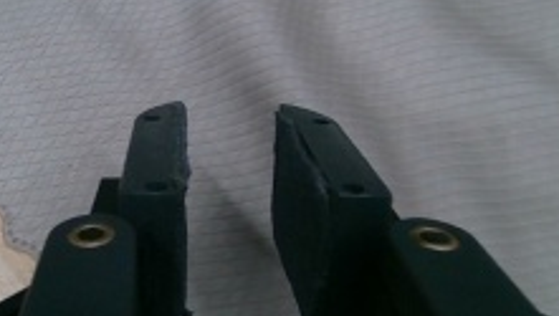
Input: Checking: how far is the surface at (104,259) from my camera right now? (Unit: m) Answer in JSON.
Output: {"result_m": 0.065}
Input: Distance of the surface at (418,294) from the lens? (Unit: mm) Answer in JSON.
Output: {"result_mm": 67}
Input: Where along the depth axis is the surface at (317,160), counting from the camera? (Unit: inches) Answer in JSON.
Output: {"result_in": 3.4}
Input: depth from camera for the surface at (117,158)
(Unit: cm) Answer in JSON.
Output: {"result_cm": 12.5}
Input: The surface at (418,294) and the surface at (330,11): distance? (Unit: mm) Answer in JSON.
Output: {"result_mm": 100}
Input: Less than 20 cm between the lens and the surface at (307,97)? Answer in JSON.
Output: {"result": true}
